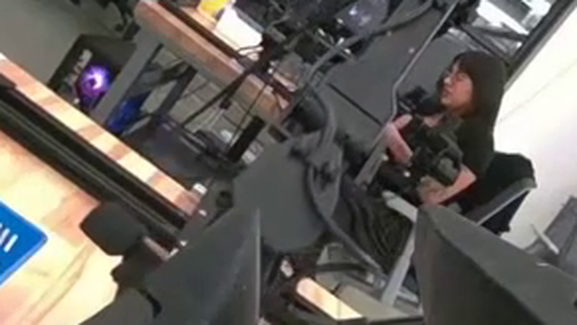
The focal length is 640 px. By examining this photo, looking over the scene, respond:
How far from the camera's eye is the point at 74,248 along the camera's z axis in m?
0.596

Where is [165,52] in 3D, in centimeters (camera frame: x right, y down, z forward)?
(-41.5, -37.2, 215.2)

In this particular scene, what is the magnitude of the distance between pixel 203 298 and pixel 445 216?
0.148ft

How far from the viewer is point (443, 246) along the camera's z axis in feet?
0.305

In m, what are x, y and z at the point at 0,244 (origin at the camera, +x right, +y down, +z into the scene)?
(-0.211, 0.060, 0.473)

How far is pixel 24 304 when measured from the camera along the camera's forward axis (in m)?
0.493

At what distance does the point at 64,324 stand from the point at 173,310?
0.475m

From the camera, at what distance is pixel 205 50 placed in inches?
73.88

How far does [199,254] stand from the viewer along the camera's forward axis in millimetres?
85

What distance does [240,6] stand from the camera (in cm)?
248.5

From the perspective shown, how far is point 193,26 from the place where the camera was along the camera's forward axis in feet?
6.675

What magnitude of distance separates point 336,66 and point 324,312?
1.214ft

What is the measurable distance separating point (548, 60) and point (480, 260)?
408.6 cm

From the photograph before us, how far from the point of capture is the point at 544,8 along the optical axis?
13.181 ft

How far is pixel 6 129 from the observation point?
0.689 meters

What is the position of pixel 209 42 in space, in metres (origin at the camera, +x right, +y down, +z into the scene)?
(-0.245, -0.371, 1.966)

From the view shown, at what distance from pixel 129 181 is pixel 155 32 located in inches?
48.32
